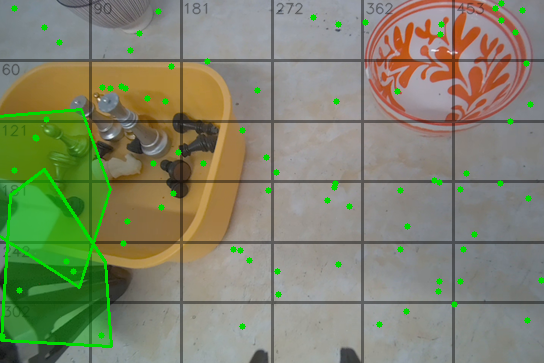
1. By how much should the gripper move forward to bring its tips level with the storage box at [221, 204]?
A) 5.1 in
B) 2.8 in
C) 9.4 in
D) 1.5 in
A) 5.1 in
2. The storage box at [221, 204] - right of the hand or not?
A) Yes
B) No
B) No
